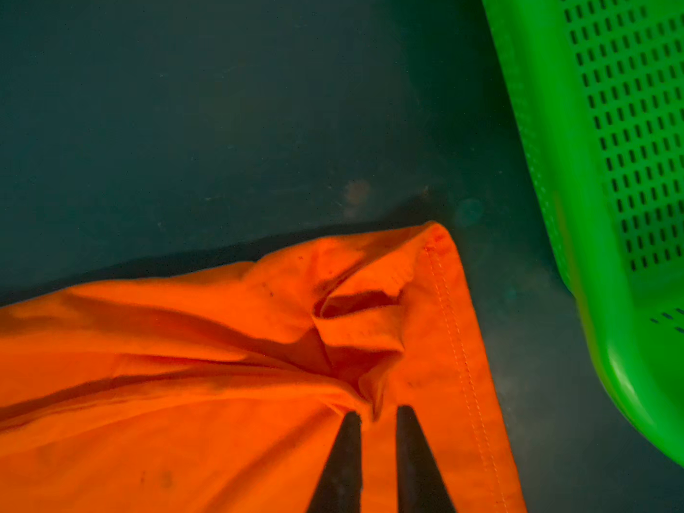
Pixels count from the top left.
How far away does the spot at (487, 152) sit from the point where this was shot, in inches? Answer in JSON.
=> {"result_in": 7.3}
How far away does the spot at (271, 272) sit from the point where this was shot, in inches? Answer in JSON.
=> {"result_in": 7.7}
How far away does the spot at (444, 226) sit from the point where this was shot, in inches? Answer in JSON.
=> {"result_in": 7.6}
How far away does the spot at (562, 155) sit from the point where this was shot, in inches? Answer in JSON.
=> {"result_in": 3.5}
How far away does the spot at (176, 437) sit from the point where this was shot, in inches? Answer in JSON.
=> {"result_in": 8.7}
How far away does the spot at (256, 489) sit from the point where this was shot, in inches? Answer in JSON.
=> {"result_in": 8.6}
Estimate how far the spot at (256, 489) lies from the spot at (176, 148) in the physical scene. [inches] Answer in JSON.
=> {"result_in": 8.2}
